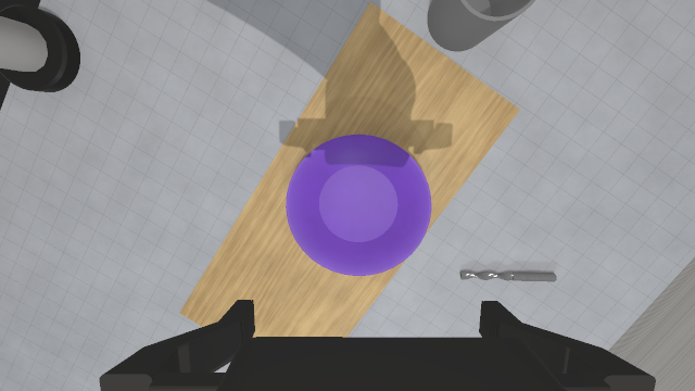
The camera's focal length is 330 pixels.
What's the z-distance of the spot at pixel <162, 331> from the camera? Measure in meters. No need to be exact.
~0.46 m
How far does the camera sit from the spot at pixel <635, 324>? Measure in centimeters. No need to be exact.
~55 cm
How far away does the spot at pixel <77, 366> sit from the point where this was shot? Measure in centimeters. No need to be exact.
~48 cm
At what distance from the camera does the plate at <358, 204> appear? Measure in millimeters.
~404 mm
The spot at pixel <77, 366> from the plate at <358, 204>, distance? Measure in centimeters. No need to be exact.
~47 cm
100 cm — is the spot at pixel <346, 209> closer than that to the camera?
yes
